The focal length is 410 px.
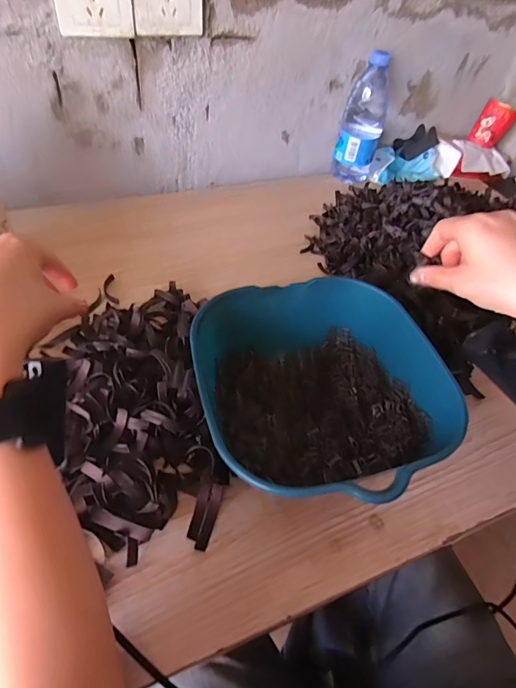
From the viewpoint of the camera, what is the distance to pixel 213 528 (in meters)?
0.334

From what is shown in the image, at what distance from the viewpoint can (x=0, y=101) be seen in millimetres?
522

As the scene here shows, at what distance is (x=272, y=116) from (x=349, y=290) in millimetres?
398

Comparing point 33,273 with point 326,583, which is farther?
point 326,583

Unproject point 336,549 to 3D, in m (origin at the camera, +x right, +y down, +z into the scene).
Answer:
(0.064, 0.167, 0.337)

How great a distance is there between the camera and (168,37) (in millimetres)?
539

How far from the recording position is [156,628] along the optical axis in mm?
290

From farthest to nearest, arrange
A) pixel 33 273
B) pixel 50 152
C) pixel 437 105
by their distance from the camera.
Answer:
pixel 437 105 → pixel 50 152 → pixel 33 273

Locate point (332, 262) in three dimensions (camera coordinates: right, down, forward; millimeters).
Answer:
(102, -111, 569)

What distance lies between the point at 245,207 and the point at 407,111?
0.365 metres

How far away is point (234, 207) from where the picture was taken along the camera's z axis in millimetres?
712

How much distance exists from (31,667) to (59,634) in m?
0.016

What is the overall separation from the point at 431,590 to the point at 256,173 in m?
0.666

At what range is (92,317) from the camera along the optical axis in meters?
0.473

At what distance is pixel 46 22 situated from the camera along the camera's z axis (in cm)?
48.5

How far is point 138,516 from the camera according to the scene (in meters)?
0.326

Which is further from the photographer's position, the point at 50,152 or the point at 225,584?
the point at 50,152

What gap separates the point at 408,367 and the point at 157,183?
505 millimetres

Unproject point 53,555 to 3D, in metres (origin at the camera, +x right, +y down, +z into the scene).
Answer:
(-0.106, 0.110, 0.214)

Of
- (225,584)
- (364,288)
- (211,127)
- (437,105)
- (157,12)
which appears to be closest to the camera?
(225,584)

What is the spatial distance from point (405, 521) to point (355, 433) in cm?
8.6

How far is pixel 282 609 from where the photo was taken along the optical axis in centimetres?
30.4

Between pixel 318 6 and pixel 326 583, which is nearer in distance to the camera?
pixel 326 583
